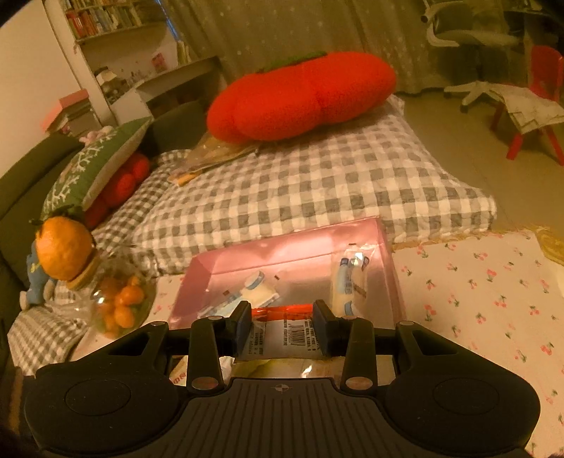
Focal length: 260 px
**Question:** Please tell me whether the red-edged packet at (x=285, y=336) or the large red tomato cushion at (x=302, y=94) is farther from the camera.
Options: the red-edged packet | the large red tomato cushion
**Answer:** the large red tomato cushion

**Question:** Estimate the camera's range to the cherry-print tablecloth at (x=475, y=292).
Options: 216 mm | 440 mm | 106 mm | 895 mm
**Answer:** 216 mm

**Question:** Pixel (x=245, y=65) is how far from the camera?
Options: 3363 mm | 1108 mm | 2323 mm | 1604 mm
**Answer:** 1604 mm

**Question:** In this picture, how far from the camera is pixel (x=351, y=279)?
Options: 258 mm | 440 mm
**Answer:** 258 mm

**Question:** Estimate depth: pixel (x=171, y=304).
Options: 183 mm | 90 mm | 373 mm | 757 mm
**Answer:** 373 mm

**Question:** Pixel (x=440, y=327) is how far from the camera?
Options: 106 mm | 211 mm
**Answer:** 211 mm

